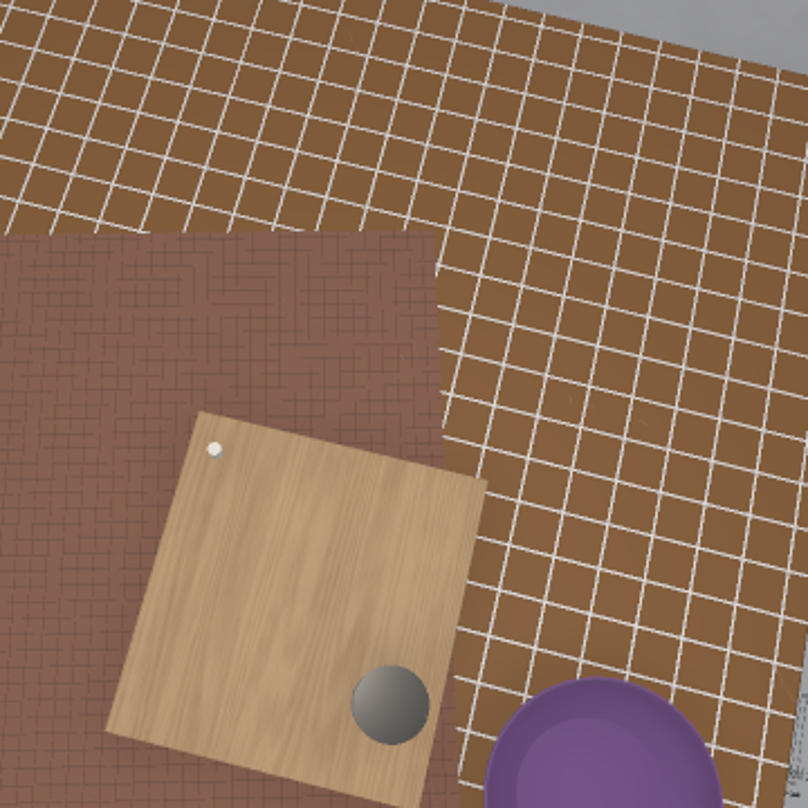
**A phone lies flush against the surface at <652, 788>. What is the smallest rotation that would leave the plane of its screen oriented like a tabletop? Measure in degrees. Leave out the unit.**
1

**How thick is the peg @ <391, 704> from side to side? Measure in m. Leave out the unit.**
0.042

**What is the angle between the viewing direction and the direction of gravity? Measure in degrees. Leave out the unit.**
16

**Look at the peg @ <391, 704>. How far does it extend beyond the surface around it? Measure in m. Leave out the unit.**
0.061

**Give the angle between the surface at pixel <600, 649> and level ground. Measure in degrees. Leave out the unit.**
0

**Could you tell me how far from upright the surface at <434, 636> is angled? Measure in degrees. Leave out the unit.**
90

